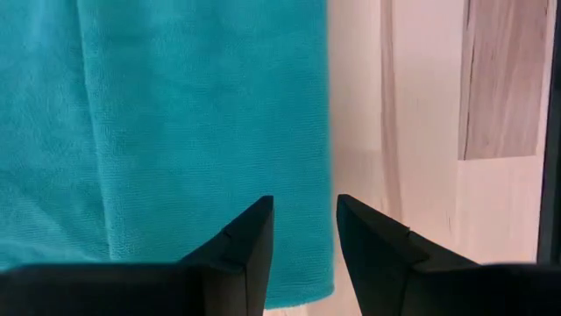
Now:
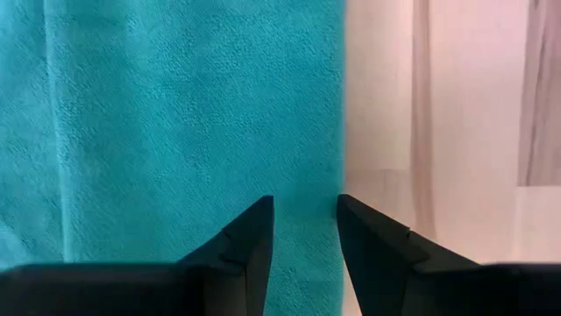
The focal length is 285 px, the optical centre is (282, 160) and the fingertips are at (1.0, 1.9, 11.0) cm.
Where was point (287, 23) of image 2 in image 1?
[283, 41]
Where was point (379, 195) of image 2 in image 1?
[358, 173]
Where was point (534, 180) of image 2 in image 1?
[469, 155]
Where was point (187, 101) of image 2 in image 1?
[203, 105]
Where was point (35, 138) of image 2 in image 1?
[68, 137]
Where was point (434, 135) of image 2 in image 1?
[398, 122]
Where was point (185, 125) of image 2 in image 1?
[201, 125]
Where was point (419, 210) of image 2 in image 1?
[389, 184]
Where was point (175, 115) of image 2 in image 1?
[194, 116]
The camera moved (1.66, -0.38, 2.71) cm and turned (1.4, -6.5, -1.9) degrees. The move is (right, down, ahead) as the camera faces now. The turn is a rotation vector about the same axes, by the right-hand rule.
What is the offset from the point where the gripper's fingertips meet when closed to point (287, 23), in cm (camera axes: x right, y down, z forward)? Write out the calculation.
Same point in image 1: (283, 41)
Lens distortion: small
Without the rotation = (283, 41) rotated by (-1.4, 6.5, 1.9) degrees = (319, 49)
Disparity in x = 319 − 287 = 32 px
Pixels from centre = 319 − 282 = 37 px
Depth = (focal length × move right − pixels from centre × move ahead) / disparity = (285 × 1.66 − 37 × 2.71) / 32 = (473.1 − 100.27) / 32 = 372.83 / 32 = 11.7 cm
Right of the camera = (x − centre x) × depth / focal length = (287 − 282) × 11.7 / 285 = 0.2 cm
Down from the camera = (y − centre y) × depth / focal length = (23 − 160) × 11.7 / 285 = -5.6 cm
Offset = (right, down, depth) − fingertips = (0.2, -5.6, 11.7) − (1.0, 1.9, 11.0) = (-0.8, -7.5, 0.7) cm
Between the fingers? no
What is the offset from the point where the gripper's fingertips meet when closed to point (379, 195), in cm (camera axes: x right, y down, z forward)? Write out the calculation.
Same point in image 1: (358, 173)
Lens distortion: small
Without the rotation = (358, 173) rotated by (-1.4, 6.5, 1.9) degrees = (393, 184)
Disparity in x = 393 − 379 = 14 px
Pixels from centre = 393 − 282 = 111 px
Depth = (focal length × move right − pixels from centre × move ahead) / disparity = (285 × 1.66 − 111 × 2.71) / 14 = (473.1 − 300.81) / 14 = 172.29 / 14 = 12.3 cm
Right of the camera = (x − centre x) × depth / focal length = (379 − 282) × 12.3 / 285 = 4.2 cm
Down from the camera = (y − centre y) × depth / focal length = (195 − 160) × 12.3 / 285 = 1.5 cm
Offset = (right, down, depth) − fingertips = (4.2, 1.5, 12.3) − (1.0, 1.9, 11.0) = (3.2, -0.4, 1.3) cm
Between the fingers? maybe
